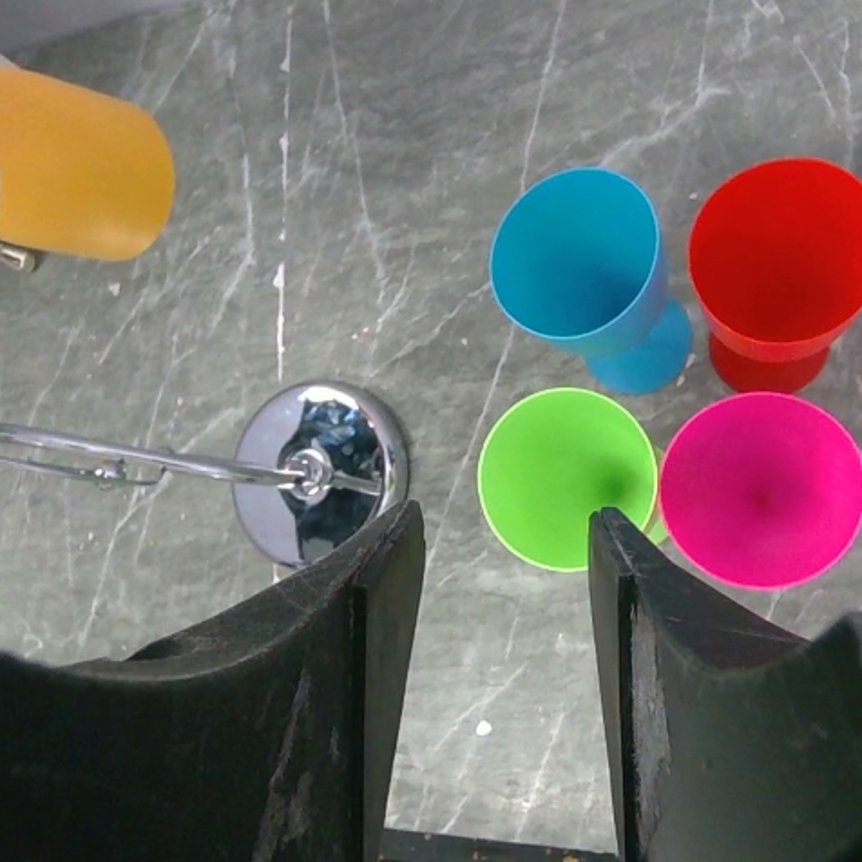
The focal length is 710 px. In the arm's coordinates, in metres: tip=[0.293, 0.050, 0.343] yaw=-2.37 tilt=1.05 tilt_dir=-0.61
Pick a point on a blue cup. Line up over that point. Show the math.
Blue cup: pixel (578, 254)
Going straight down, the gripper lands at: (690, 524)
Gap right in the image ~ -0.045 m
Gap up in the image ~ 0.149 m
Image right, in the arm's axes = (cos(yaw), sin(yaw)) = (cos(-2.37), sin(-2.37)) = (-0.717, -0.697)
Image up, in the arm's axes = (-sin(yaw), cos(yaw)) = (0.697, -0.717)
Move = gap right * image right + gap up * image up = -0.045 * (-0.717, -0.697) + 0.149 * (0.697, -0.717) = (0.136, -0.075) m
Goal = tip + move = (0.293, 0.050) + (0.136, -0.075) = (0.429, -0.025) m
Distance to move = sqrt(0.136**2 + (-0.075)**2) = 0.155 m
Already lined up (within 0.02 m)? 0.155 >= 0.02, so no
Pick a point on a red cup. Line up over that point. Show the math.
Red cup: pixel (792, 236)
Going straight down, the gripper lands at: (690, 524)
Gap right in the image ~ 0.067 m
Gap up in the image ~ 0.142 m
Image right, in the arm's axes = (cos(yaw), sin(yaw)) = (cos(-2.37), sin(-2.37)) = (-0.717, -0.697)
Image up, in the arm's axes = (-sin(yaw), cos(yaw)) = (0.697, -0.717)
Move = gap right * image right + gap up * image up = 0.067 * (-0.717, -0.697) + 0.142 * (0.697, -0.717) = (0.051, -0.149) m
Goal = tip + move = (0.293, 0.050) + (0.051, -0.149) = (0.344, -0.099) m
Distance to move = sqrt(0.051**2 + (-0.149)**2) = 0.157 m
Already lined up (within 0.02 m)? 0.157 >= 0.02, so no
